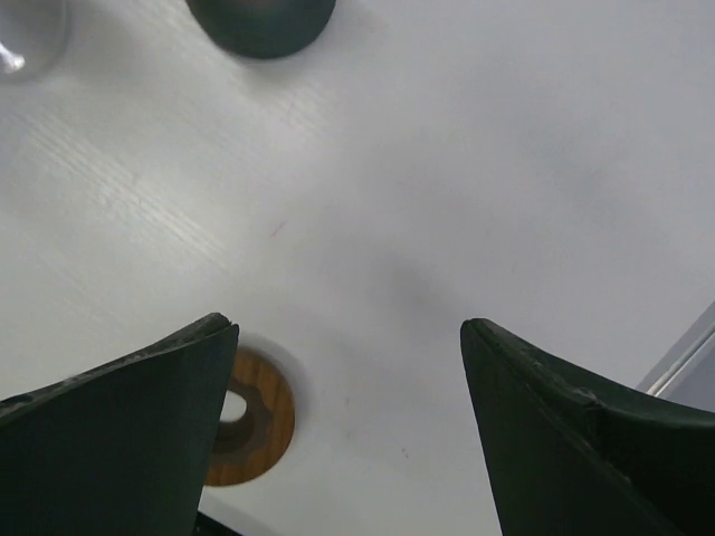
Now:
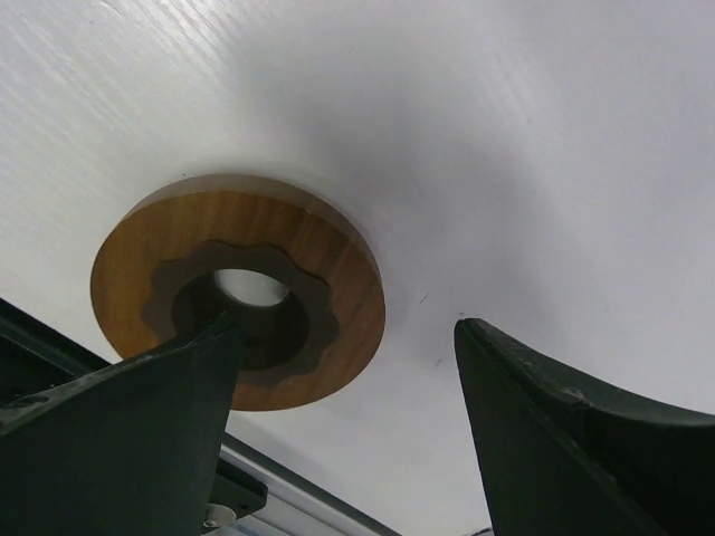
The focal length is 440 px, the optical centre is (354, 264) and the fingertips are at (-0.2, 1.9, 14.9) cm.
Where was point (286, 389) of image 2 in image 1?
[250, 462]
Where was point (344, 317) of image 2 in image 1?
[271, 406]
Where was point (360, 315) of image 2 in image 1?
[278, 402]
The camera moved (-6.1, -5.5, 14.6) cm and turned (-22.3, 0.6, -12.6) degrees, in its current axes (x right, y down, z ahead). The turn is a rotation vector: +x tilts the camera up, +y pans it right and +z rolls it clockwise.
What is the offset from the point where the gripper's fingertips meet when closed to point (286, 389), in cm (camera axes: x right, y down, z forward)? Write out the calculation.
In image 1: (250, 462)
Lens distortion: small
With the camera's turn undone = (250, 462) rotated by (22.3, -0.6, 12.6) degrees = (234, 255)
Parallax in y = 255 - 389 = -134 px
Pixels from centre = 255 - 264 = -9 px
Depth = (focal length * move down - pixels from centre * move ahead) / parallax = (440 * (-5.5) - (-9) * 14.6) / (-134) = (-2420 - (-131.4)) / (-134) = -2288.6 / (-134) = 17.1 cm
Right of the camera = (x - centre x) * depth / focal length = (286 - 354) * 17.1 / 440 = -2.6 cm
Down from the camera = (y - centre y) * depth / focal length = (389 - 264) * 17.1 / 440 = 4.9 cm
Offset = (right, down, depth) - fingertips = (-2.6, 4.9, 17.1) - (-0.2, 1.9, 14.9) = (-2.4, 3.0, 2.2) cm
Is that point where the fingertips would close? no
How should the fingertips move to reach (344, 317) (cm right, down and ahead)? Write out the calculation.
In image 1: (271, 406)
Lens distortion: small
With the camera's turn undone = (271, 406) rotated by (22.3, -0.6, 12.6) degrees = (260, 210)
Parallax in y = 210 - 317 = -107 px
Pixels from centre = 210 - 264 = -54 px
Depth = (focal length * move down - pixels from centre * move ahead) / parallax = (440 * (-5.5) - (-54) * 14.6) / (-107) = (-2420 - (-788.4)) / (-107) = -1631.6 / (-107) = 15.2 cm
Right of the camera = (x - centre x) * depth / focal length = (344 - 354) * 15.2 / 440 = -0.3 cm
Down from the camera = (y - centre y) * depth / focal length = (317 - 264) * 15.2 / 440 = 1.8 cm
Offset = (right, down, depth) - fingertips = (-0.3, 1.8, 15.2) - (-0.2, 1.9, 14.9) = (-0.1, -0.1, 0.3) cm
Is that point where the fingertips would close? yes
